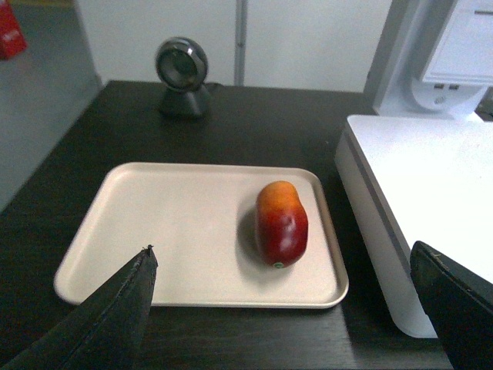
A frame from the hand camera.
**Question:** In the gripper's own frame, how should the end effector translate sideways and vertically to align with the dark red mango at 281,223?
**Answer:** right by 20 mm, down by 121 mm

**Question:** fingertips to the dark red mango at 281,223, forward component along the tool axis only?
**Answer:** roughly 183 mm

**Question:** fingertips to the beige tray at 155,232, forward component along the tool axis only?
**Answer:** roughly 220 mm

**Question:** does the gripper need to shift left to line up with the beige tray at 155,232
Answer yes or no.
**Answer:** yes

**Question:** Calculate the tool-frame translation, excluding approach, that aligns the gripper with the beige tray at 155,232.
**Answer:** left by 127 mm, down by 161 mm

